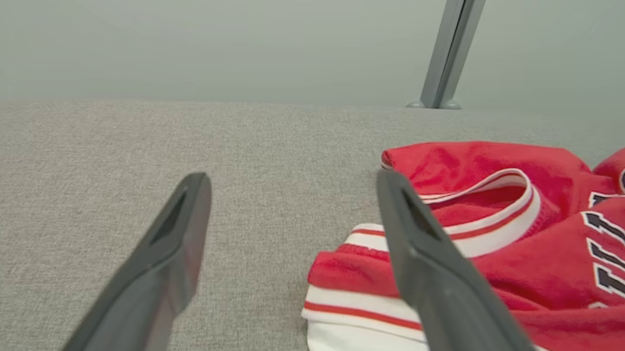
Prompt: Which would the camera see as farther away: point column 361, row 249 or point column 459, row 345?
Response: point column 361, row 249

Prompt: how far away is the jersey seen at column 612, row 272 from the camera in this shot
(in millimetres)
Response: 223 mm

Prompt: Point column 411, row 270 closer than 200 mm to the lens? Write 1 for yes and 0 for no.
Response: 1

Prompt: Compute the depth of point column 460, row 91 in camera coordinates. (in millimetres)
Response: 774 mm

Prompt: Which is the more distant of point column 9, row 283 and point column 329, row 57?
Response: point column 329, row 57

